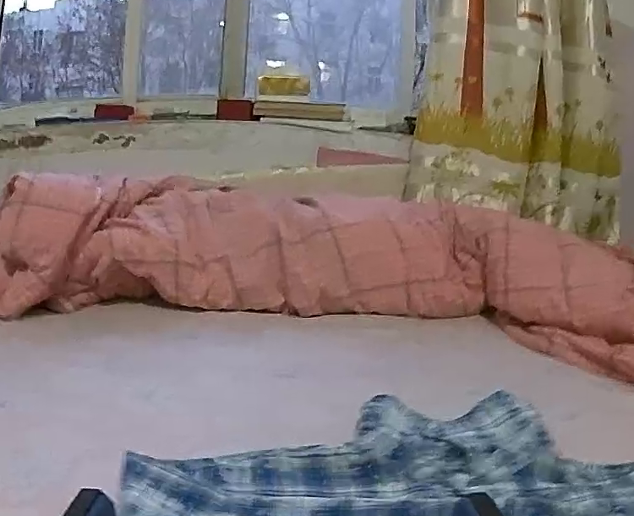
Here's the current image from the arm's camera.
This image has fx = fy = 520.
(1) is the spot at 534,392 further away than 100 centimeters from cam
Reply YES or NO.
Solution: NO
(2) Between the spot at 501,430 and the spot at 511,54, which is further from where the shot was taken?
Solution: the spot at 511,54
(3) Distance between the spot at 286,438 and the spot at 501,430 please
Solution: about 20.4 centimeters
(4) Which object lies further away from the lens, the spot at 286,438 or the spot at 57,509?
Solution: the spot at 286,438
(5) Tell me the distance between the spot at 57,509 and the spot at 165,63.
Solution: about 118.6 centimeters
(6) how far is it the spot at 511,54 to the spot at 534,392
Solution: about 74.6 centimeters
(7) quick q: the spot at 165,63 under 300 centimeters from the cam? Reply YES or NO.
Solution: YES
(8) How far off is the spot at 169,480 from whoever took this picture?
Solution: about 35.8 centimeters
